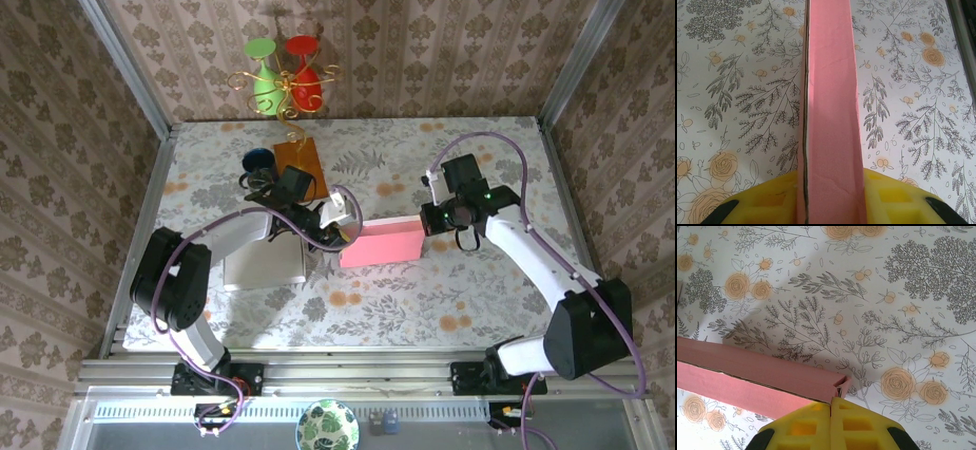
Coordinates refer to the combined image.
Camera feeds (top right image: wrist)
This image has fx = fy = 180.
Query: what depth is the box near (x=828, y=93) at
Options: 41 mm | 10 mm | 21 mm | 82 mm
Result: 82 mm
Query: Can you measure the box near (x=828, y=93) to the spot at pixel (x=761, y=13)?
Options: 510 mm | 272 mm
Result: 272 mm
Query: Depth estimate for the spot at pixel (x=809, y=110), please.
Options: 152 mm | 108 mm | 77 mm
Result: 77 mm
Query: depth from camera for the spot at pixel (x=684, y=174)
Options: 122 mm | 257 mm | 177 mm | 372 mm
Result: 177 mm
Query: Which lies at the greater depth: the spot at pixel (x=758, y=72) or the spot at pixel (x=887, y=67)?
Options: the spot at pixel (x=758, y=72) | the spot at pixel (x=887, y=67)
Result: the spot at pixel (x=887, y=67)
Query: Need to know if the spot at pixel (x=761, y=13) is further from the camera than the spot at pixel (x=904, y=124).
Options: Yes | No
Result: Yes
